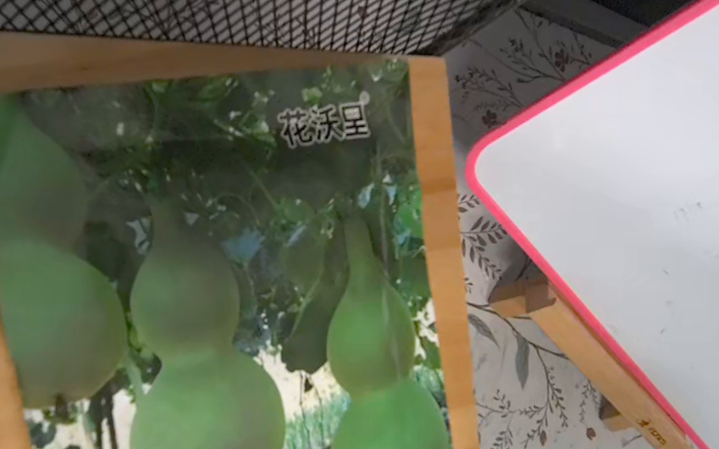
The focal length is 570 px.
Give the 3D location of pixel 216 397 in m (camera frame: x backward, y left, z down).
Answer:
(-0.133, 0.036, 0.040)

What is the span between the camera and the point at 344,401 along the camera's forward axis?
154 mm

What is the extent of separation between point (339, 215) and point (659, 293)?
30.2 centimetres

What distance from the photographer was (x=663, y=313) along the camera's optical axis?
40.5 centimetres

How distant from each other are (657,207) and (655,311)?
8.2 cm

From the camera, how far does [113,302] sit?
0.393 ft

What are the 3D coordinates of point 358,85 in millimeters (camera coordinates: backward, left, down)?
(-168, 2, -36)

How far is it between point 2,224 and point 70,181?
17mm

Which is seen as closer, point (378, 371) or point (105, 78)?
point (105, 78)

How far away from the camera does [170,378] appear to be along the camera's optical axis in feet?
0.416

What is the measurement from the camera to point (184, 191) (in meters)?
0.132

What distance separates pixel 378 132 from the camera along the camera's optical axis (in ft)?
0.561

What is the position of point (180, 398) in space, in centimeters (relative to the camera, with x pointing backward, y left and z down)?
(-12.8, 4.3, 3.9)

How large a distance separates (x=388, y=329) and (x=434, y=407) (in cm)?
2.8

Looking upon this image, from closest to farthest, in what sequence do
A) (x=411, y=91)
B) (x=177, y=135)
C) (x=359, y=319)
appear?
(x=177, y=135)
(x=359, y=319)
(x=411, y=91)

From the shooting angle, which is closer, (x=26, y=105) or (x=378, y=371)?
(x=26, y=105)

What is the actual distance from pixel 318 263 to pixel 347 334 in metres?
0.020

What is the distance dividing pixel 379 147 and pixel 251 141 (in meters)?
0.041

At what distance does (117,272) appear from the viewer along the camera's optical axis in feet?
0.396

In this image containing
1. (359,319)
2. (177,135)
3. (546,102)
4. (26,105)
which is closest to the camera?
(26,105)

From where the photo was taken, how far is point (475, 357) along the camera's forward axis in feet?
1.427

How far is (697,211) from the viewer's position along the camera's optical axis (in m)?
0.352

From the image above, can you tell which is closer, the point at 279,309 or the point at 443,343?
the point at 279,309
